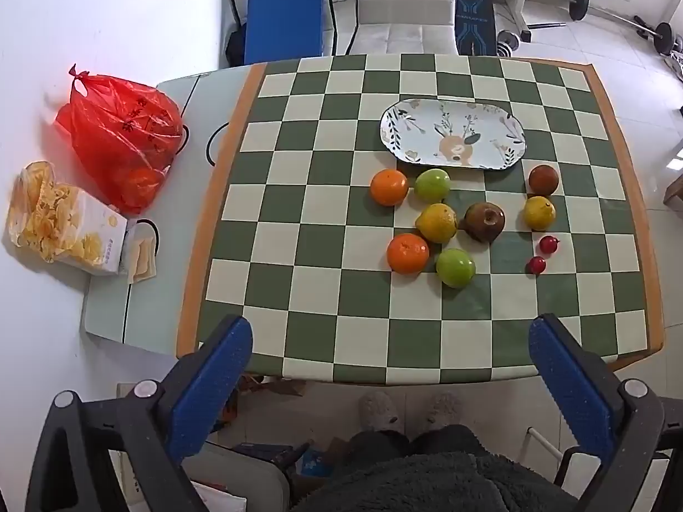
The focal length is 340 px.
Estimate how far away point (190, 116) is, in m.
0.670
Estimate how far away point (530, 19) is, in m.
1.925
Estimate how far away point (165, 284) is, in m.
0.511
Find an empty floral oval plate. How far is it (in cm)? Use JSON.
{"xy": [491, 117], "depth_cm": 62.0}
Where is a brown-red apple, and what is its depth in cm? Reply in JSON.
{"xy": [484, 221], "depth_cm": 49.3}
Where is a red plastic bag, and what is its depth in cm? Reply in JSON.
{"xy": [114, 134], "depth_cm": 45.2}
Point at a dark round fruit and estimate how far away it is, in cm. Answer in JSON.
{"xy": [543, 179], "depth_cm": 53.1}
